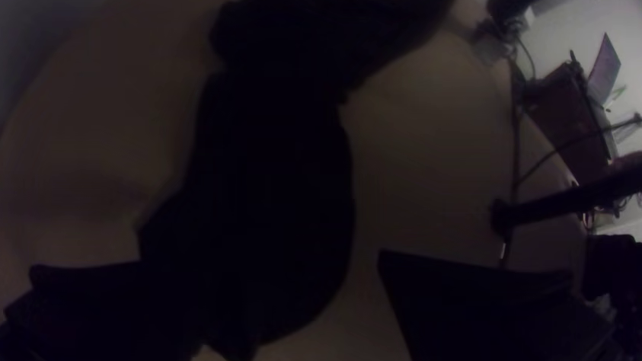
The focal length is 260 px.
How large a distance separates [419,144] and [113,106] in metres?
0.37

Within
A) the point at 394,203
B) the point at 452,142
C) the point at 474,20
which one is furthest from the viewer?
the point at 474,20

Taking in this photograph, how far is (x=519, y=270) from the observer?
0.29 meters

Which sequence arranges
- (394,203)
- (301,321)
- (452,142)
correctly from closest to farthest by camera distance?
(301,321) < (394,203) < (452,142)

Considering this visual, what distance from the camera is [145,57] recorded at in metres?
0.25

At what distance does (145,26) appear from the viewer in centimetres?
26.5

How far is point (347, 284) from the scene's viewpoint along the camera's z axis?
23.4cm

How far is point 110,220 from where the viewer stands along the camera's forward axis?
0.20m

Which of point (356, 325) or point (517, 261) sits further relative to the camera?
point (517, 261)

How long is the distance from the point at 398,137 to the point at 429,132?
49 mm

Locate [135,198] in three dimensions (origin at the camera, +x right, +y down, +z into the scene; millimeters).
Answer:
(-180, 16, 209)

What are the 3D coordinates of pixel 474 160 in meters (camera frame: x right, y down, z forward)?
(0.209, -0.029, 0.315)

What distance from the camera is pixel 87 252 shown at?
0.18 meters

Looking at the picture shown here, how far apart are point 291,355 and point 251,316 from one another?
0.06 metres

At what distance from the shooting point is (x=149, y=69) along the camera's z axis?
0.25 m

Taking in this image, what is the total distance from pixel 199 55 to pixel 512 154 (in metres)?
0.48

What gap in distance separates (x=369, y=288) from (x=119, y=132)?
12.23 inches

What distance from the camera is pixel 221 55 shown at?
10.64 inches

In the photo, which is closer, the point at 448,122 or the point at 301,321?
the point at 301,321

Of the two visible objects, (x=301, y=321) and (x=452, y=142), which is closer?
(x=301, y=321)

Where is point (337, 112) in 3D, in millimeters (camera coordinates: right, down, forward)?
(19, -74, 281)

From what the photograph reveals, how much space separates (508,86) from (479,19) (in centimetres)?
21.3

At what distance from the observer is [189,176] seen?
22.5 centimetres
